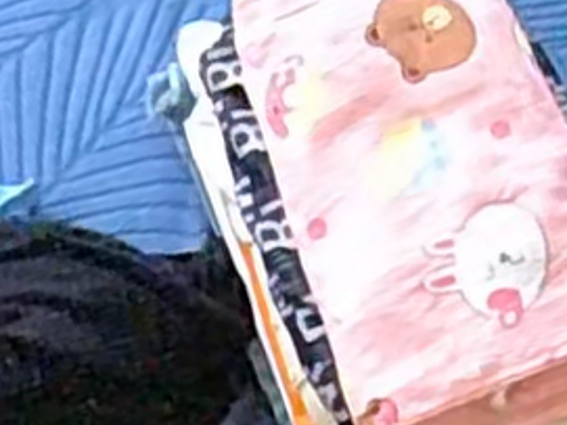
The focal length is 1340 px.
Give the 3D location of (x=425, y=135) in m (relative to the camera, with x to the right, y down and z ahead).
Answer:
(0.063, -0.034, 0.596)

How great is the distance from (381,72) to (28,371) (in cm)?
23.0

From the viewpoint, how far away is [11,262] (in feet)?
2.193

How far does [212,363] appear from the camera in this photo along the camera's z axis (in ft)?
2.295

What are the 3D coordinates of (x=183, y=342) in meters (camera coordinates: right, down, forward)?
(-0.052, 0.067, 0.695)

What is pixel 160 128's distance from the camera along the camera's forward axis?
0.797m

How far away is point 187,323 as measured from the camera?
69.7 centimetres

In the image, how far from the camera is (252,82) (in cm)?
63.6

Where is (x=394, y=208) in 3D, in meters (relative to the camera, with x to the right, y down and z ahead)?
(0.048, -0.002, 0.583)

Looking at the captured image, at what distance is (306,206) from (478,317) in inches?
3.72

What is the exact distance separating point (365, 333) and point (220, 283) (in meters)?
0.157

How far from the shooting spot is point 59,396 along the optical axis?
672 mm

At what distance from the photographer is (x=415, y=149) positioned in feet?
1.948

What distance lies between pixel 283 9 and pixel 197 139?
3.82 inches

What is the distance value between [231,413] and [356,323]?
0.155 metres

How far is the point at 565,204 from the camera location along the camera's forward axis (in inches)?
22.74

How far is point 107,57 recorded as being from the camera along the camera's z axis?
820 mm
